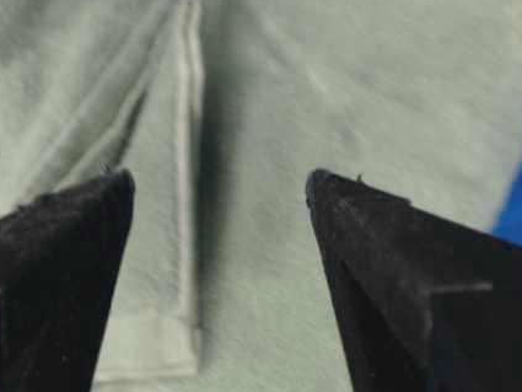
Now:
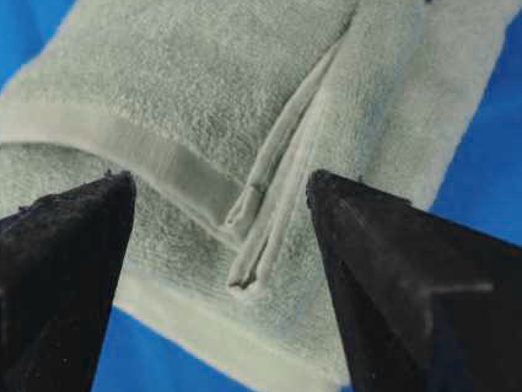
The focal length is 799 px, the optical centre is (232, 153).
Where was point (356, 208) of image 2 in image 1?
on the gripper
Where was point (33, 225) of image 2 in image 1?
on the gripper
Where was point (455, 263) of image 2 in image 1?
on the gripper
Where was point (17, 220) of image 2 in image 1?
on the gripper
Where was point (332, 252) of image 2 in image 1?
on the gripper
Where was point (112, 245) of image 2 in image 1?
on the gripper
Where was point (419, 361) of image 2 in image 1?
on the gripper
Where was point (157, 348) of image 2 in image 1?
out of view
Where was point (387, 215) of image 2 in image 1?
on the gripper
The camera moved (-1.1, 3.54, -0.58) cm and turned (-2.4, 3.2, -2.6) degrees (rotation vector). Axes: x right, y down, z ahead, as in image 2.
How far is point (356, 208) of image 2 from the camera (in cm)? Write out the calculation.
In image 1: it moves with the camera, so can't triangulate
Estimated depth ≈ 12.1 cm
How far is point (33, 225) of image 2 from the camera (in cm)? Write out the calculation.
In image 1: it moves with the camera, so can't triangulate
Estimated depth ≈ 11.3 cm
